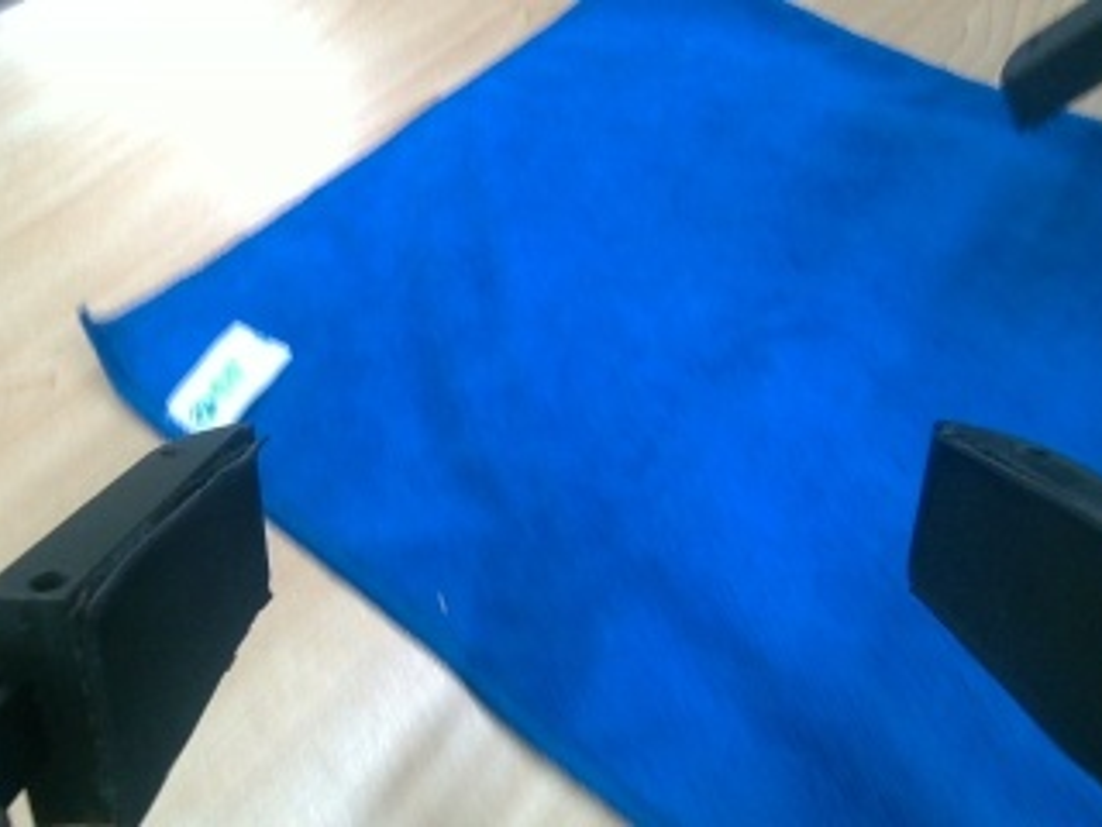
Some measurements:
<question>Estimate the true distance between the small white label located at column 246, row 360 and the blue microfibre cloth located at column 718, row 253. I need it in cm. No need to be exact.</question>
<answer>15 cm</answer>
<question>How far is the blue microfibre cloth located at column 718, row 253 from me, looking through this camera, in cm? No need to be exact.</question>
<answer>24 cm</answer>
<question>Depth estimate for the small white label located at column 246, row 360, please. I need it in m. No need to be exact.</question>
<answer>0.22 m</answer>
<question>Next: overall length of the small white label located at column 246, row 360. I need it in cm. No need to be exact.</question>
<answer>3 cm</answer>
